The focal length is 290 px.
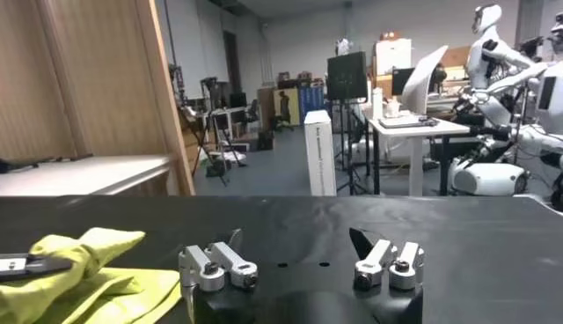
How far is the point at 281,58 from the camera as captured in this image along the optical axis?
7.484 metres

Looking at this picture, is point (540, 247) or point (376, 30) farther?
point (376, 30)

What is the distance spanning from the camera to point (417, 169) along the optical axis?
1.445m

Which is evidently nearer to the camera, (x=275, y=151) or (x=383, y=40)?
(x=275, y=151)

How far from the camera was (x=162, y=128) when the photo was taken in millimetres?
1663

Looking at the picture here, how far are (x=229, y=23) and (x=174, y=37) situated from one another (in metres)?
1.892

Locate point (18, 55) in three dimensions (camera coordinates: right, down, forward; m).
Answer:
(-1.720, -0.729, 1.868)

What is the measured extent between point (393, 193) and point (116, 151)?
2361 millimetres

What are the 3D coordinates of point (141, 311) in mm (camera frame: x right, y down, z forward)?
(-162, 163, 327)

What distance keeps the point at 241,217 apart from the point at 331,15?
24.982ft

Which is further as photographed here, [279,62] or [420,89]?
[279,62]

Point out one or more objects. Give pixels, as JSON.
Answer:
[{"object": "shirt", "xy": [84, 265]}]

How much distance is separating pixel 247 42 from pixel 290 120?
226.0 cm

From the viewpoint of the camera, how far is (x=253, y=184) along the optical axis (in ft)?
11.403

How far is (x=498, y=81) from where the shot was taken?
7.867 feet

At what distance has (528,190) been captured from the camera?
98.93 inches

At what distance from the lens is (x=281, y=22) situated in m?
7.224

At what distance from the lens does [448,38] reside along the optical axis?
698.5 centimetres
